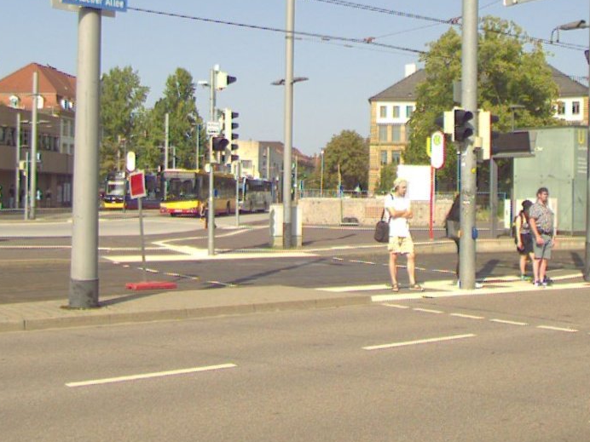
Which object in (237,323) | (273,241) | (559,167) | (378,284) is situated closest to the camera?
(237,323)

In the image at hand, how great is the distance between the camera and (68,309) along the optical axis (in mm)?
9704

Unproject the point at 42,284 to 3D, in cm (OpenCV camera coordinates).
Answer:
(-410, 99, 1357)

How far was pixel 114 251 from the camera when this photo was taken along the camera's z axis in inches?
791

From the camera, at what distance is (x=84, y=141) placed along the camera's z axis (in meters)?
10.4

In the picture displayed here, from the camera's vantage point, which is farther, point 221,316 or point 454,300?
point 454,300

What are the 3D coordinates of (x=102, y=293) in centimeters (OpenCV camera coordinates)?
(-263, 95, 1148)

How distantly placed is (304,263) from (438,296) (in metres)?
6.72

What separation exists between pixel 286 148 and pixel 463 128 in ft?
36.2

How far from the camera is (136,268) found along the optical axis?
16.5m

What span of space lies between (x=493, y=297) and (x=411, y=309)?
76.1 inches

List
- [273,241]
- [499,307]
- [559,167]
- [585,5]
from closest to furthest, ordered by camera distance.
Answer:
[499,307] < [585,5] < [273,241] < [559,167]

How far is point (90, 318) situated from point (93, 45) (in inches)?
130

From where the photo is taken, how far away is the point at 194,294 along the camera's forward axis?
11413 mm

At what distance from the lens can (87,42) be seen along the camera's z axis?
10449 mm

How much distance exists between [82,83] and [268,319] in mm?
3658

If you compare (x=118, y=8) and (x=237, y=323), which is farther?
(x=118, y=8)

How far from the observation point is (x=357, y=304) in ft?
36.4

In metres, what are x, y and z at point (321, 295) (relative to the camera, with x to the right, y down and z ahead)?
(0.35, 0.99, 11.72)

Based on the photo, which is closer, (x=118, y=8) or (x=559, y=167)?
(x=118, y=8)

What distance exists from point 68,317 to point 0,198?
60133 millimetres

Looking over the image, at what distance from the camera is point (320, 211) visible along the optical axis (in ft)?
146

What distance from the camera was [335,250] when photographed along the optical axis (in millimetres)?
22628
